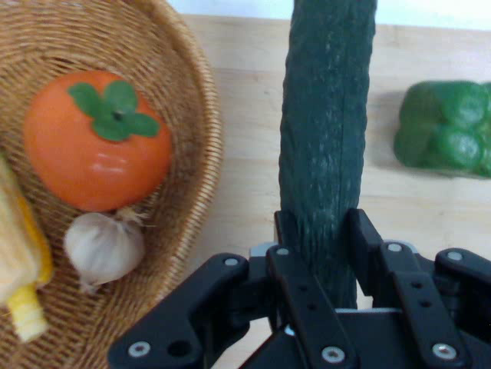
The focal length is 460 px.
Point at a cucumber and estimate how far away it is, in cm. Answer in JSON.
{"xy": [333, 31], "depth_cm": 17.8}
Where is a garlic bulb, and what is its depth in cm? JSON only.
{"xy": [104, 249], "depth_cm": 28.4}
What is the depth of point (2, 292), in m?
0.277
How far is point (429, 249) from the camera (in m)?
0.347
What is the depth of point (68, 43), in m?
0.339
